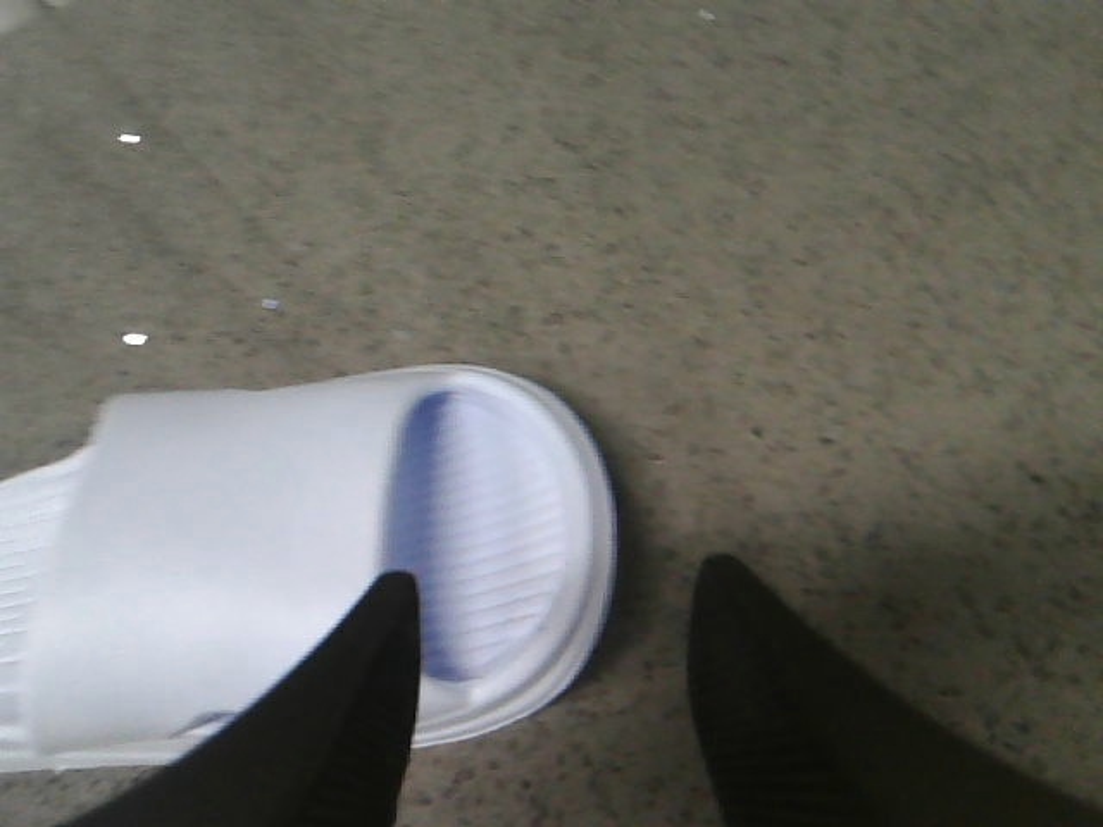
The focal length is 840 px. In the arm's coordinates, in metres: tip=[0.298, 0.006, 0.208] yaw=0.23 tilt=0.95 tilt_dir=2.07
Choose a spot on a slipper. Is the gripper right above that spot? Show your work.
Slipper: at (185, 555)
Going straight down, the gripper lands at: (707, 724)
Error right in the picture ≈ -0.101 m
Error up in the picture ≈ 0.036 m
Picture right, in the arm's axes = (cos(yaw), sin(yaw)) = (cos(0.23), sin(0.23)) = (0.974, 0.228)
Picture up, in the arm's axes = (-sin(yaw), cos(yaw)) = (-0.228, 0.974)
Move = error right * picture right + error up * picture up = -0.101 * (0.974, 0.228) + 0.036 * (-0.228, 0.974) = (-0.107, 0.012) m
New position = tip + move = (0.298, 0.006) + (-0.107, 0.012) = (0.191, 0.018) m
Distance to move = sqrt((-0.107)^2 + 0.012^2) = 0.108 m
Lined up (within 0.02 m)? 0.108 >= 0.02, so no
